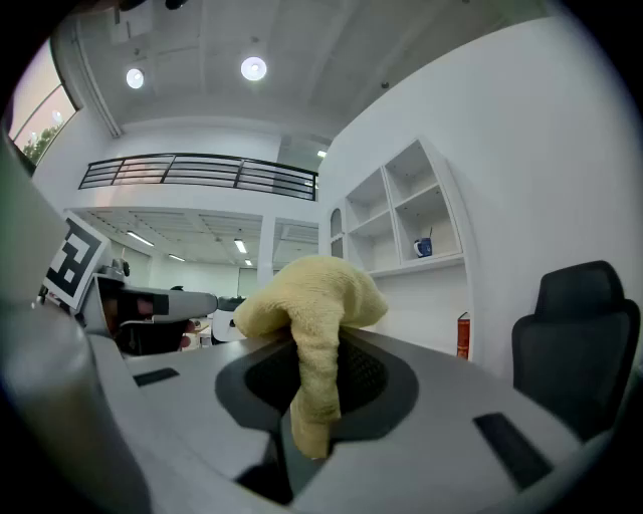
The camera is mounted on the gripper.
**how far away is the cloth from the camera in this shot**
About 83 mm

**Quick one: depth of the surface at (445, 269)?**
About 677 mm

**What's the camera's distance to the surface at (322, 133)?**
About 3266 mm

